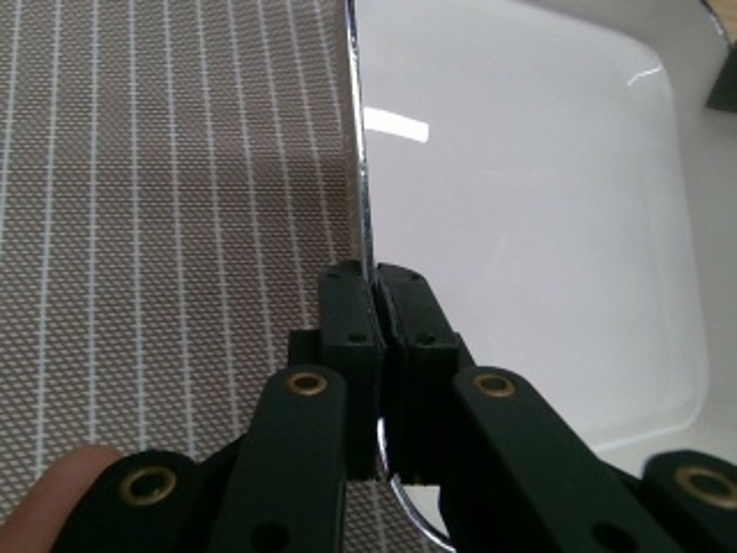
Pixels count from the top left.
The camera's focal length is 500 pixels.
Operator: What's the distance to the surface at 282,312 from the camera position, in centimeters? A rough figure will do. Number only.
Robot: 16
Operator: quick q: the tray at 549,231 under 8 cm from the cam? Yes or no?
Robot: no
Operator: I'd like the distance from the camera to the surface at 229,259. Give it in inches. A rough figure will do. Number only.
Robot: 6
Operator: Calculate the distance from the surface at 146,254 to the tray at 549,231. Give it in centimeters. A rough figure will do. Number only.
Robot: 12
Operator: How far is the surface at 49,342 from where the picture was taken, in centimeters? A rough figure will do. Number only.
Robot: 13
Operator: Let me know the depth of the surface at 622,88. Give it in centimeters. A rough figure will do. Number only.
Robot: 18
